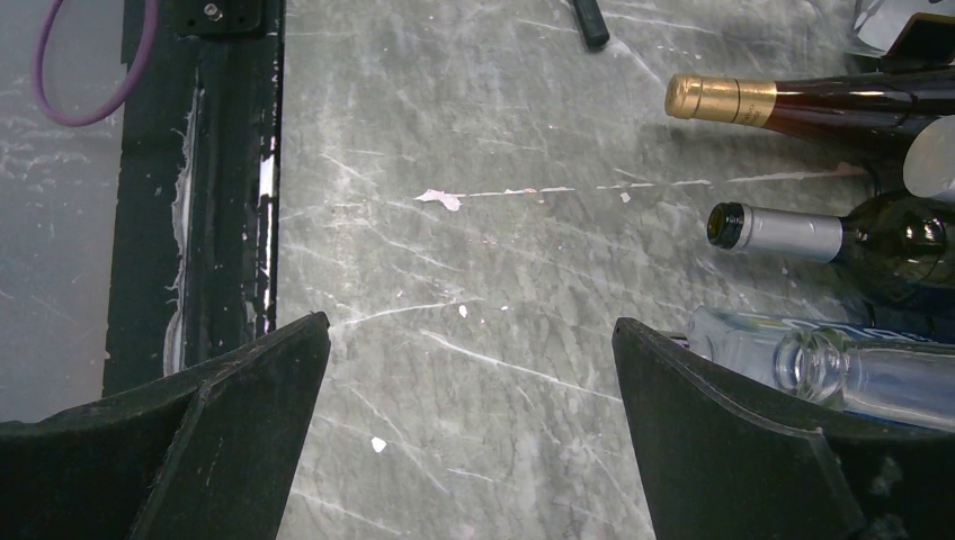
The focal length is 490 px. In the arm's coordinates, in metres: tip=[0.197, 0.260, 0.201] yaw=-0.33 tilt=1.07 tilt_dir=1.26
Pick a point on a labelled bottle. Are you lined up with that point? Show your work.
Labelled bottle: at (883, 379)
Spot straight below the gripper: (487, 350)
Offset right in the picture ~ 0.151 m
Offset up in the picture ~ -0.016 m
Picture right, in the arm's axes = (cos(yaw), sin(yaw)) = (cos(-0.33), sin(-0.33)) = (0.946, -0.324)
Picture up, in the arm's axes = (-sin(yaw), cos(yaw)) = (0.324, 0.946)
Move = offset right * picture right + offset up * picture up = 0.151 * (0.946, -0.324) + (-0.016) * (0.324, 0.946) = (0.138, -0.064) m
Target = tip + move = (0.197, 0.260) + (0.138, -0.064) = (0.335, 0.196) m
Distance to move = sqrt(0.138**2 + (-0.064)**2) = 0.152 m
Lined up (within 0.02 m)? 0.152 >= 0.02, so no
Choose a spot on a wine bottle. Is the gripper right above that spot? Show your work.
Wine bottle: at (866, 111)
Spot straight below the gripper: (487, 350)
Offset right in the picture ~ 0.239 m
Offset up in the picture ~ 0.146 m
Picture right, in the arm's axes = (cos(yaw), sin(yaw)) = (cos(-0.33), sin(-0.33)) = (0.946, -0.324)
Picture up, in the arm's axes = (-sin(yaw), cos(yaw)) = (0.324, 0.946)
Move = offset right * picture right + offset up * picture up = 0.239 * (0.946, -0.324) + 0.146 * (0.324, 0.946) = (0.273, 0.061) m
Target = tip + move = (0.197, 0.260) + (0.273, 0.061) = (0.470, 0.321) m
Distance to move = sqrt(0.273**2 + 0.061**2) = 0.280 m
Lined up (within 0.02 m)? 0.280 >= 0.02, so no
